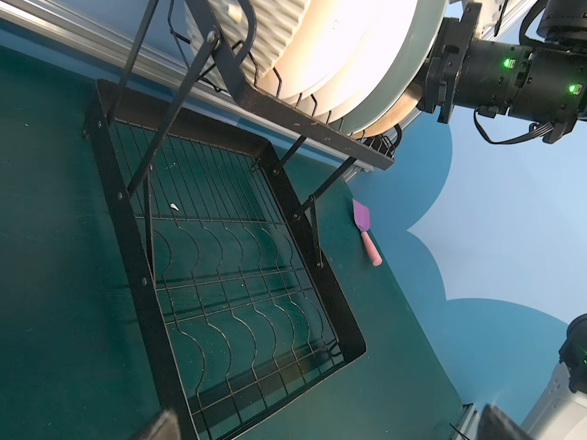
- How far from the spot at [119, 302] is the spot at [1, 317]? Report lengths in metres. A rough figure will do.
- About 0.08 m
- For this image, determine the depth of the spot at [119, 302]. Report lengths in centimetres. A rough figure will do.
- About 33 cm
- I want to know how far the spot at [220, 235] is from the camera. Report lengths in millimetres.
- About 459 mm
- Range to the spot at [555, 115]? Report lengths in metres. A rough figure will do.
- About 0.24 m
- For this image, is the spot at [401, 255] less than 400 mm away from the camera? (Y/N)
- N
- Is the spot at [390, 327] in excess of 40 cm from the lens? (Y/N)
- Y
